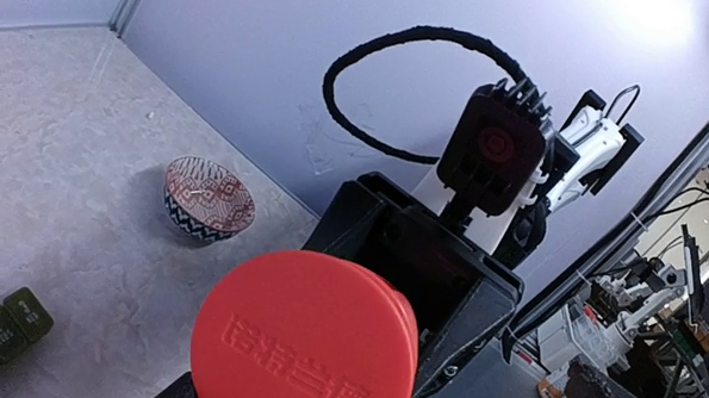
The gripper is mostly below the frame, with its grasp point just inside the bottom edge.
> How much higher or lower than the tool line is the red cap at (x=305, y=342), as seen by the wrist camera in centimeters? Answer in JSON. Positive means up.
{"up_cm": 2.4}
> Relative to the hand, does the red cap at (x=305, y=342) fall on the left or right? Answer in JSON.
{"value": "left"}
